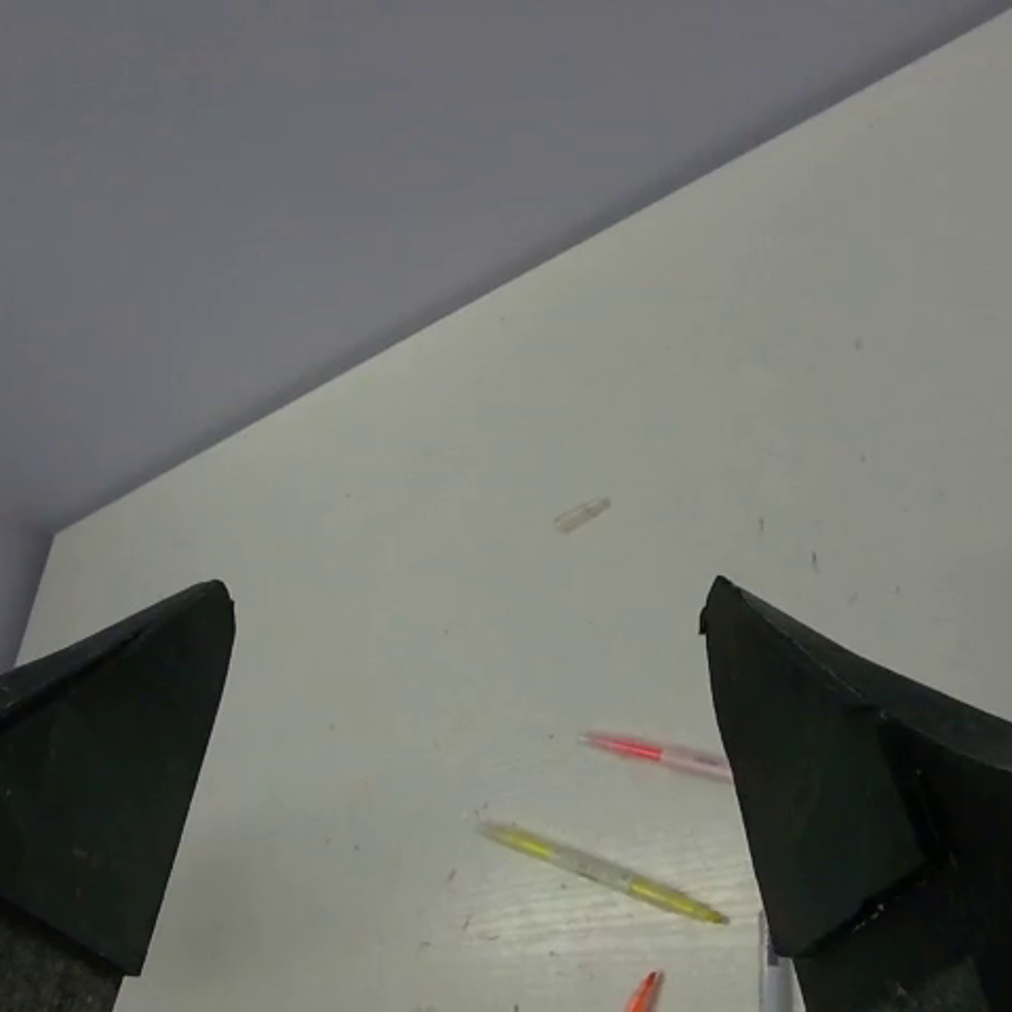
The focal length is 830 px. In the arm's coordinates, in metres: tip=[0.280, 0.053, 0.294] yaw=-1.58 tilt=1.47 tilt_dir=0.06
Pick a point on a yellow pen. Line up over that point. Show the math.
Yellow pen: at (515, 838)
Going straight down, the gripper lands at: (886, 852)
Error right in the picture: about -0.185 m
Error up in the picture: about 0.025 m
Picture right, in the arm's axes = (cos(yaw), sin(yaw)) = (cos(-1.58), sin(-1.58)) = (-0.009, -1.000)
Picture up, in the arm's axes = (-sin(yaw), cos(yaw)) = (1.000, -0.009)
Move = error right * picture right + error up * picture up = -0.185 * (-0.009, -1.000) + 0.025 * (1.000, -0.009) = (0.027, 0.185) m
Target = tip + move = (0.280, 0.053) + (0.027, 0.185) = (0.307, 0.238) m
Length of the move = sqrt(0.027^2 + 0.185^2) = 0.187 m
Lined up already (within 0.02 m)? 0.187 >= 0.02, so no
